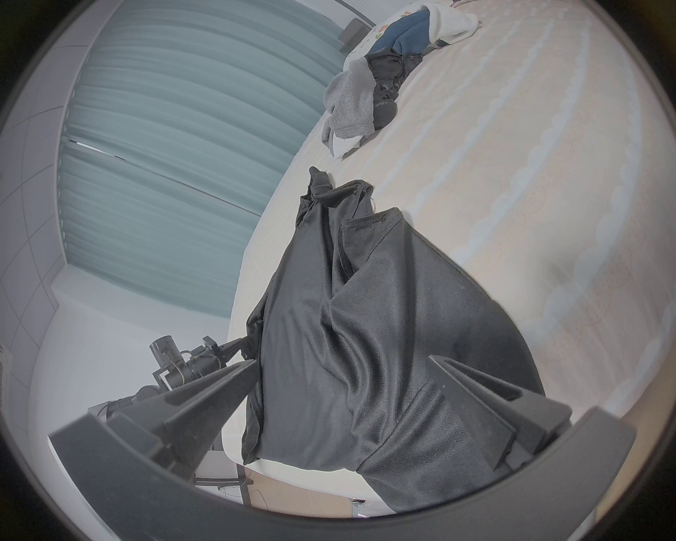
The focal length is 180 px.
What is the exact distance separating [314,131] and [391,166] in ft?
3.049

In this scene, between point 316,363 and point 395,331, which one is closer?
point 395,331

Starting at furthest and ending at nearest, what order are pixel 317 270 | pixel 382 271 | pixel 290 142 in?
pixel 290 142 → pixel 317 270 → pixel 382 271

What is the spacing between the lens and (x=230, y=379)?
0.064m

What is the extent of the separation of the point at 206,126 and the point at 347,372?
1.718 meters

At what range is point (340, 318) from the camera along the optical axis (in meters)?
0.189

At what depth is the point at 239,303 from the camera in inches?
34.63

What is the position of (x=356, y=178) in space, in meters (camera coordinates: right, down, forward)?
(0.032, -0.159, 0.293)

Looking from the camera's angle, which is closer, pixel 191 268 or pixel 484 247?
pixel 484 247

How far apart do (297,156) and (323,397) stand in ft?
3.809

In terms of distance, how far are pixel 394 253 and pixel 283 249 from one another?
38.6cm

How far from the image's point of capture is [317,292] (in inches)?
10.45

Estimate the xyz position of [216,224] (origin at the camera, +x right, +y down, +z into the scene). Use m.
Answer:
(-1.122, -0.427, 1.474)

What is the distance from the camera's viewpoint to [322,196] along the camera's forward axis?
29.6 centimetres

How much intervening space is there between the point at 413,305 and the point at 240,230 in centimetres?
179.6

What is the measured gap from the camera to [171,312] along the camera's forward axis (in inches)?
71.98

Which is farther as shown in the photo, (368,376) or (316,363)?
(316,363)

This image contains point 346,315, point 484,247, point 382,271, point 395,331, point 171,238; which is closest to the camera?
point 484,247

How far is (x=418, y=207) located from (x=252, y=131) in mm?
1523

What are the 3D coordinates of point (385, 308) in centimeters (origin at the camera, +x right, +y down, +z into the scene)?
(4.1, 3.3, 15.6)

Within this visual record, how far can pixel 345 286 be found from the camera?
0.191m

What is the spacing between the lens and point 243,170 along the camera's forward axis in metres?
1.256

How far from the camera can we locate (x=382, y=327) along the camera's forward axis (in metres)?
0.154
